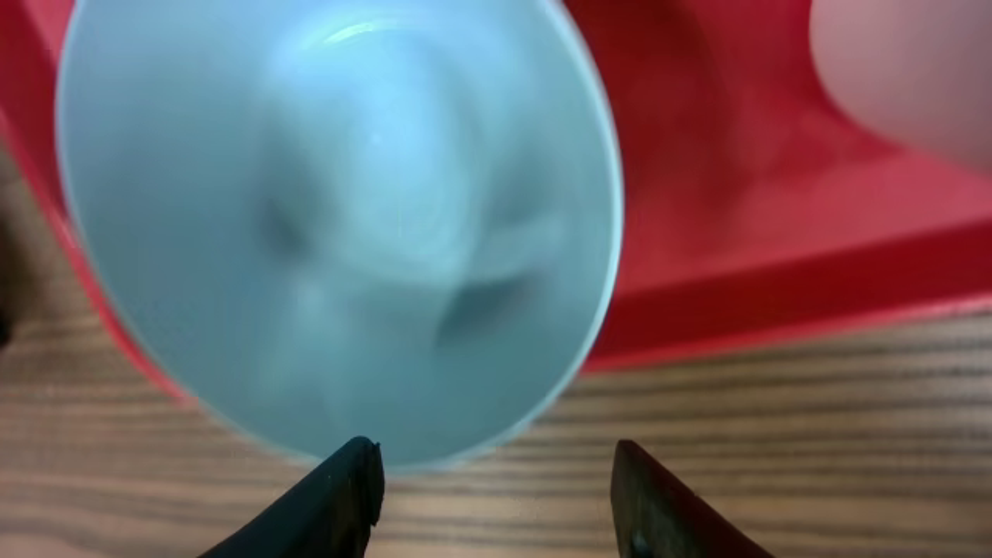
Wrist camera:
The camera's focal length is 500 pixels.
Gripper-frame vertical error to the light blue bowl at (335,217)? It's 0.025 m up in the gripper's frame.
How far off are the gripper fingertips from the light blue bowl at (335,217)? I estimate 0.089 m.
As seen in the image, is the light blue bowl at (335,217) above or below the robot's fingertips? In the image, the light blue bowl at (335,217) is above the robot's fingertips.
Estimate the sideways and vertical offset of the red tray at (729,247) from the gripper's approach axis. You'd move 0.061 m right and 0.025 m up.
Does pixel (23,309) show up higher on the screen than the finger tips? Yes.
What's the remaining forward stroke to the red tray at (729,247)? Approx. 0.049 m.
